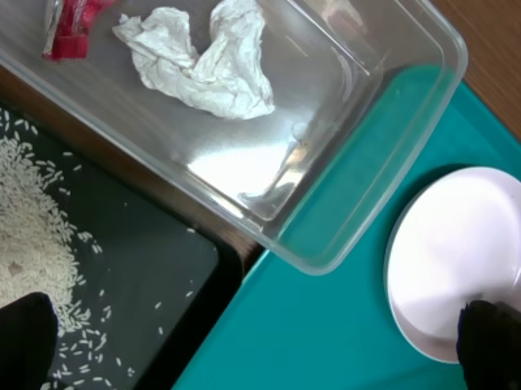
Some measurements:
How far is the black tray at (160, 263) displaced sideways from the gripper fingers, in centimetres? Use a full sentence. With respect to the gripper tips, the lateral displacement of the black tray at (160, 263) is 7.7 cm left.
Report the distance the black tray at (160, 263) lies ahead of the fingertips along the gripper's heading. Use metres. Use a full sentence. The approach-axis offset between the TCP and the black tray at (160, 263) is 0.191 m.
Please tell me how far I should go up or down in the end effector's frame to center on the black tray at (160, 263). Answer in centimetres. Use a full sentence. In the gripper's frame, the vertical correction needed to align with the black tray at (160, 263) is 13.9 cm down.
